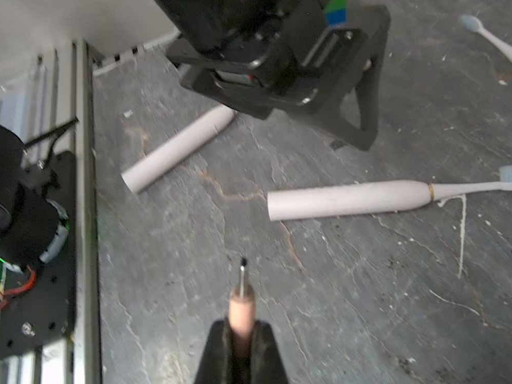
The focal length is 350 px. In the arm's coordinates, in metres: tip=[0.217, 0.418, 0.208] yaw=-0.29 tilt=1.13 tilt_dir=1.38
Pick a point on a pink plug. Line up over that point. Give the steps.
Pink plug: pixel (243, 298)
Where the gripper would land: (246, 338)
Offset right in the image ≈ 0.003 m
Offset up in the image ≈ 0.005 m
Image right, in the arm's axes = (cos(yaw), sin(yaw)) = (cos(-0.29), sin(-0.29)) = (0.958, -0.286)
Image up, in the arm's axes = (-sin(yaw), cos(yaw)) = (0.286, 0.958)
Move = offset right × image right + offset up × image up = 0.003 × (0.958, -0.286) + 0.005 × (0.286, 0.958) = (0.004, 0.004) m
Goal = tip + move = (0.217, 0.418) + (0.004, 0.004) = (0.221, 0.422) m
Distance to move = √(0.004² + 0.004²) = 0.006 m
Already lined up (within 0.02 m)? 0.006 < 0.02, so yes
